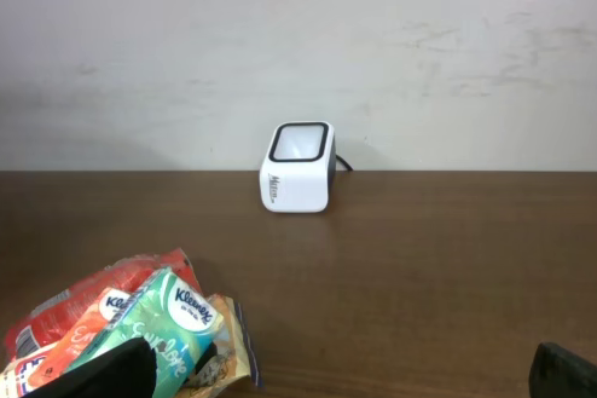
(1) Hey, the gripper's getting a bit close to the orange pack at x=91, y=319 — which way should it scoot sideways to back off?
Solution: right
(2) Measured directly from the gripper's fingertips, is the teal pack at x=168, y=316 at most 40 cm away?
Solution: yes
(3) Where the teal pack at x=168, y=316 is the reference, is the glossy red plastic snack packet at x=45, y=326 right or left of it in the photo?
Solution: left
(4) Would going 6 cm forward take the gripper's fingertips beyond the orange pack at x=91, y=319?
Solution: no
